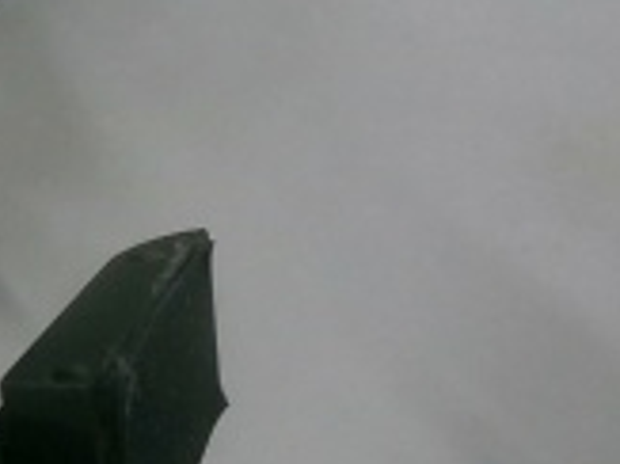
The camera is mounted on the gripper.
### Tell me the distance between point (x=553, y=207) and point (x=294, y=203). I need it in cm. Digits only.
6.7

### Which object has the greater depth, point (x=462, y=363) or point (x=127, y=142)?
point (x=127, y=142)

### Camera-to-point (x=572, y=279) range, in cm? Digits only.
18.1

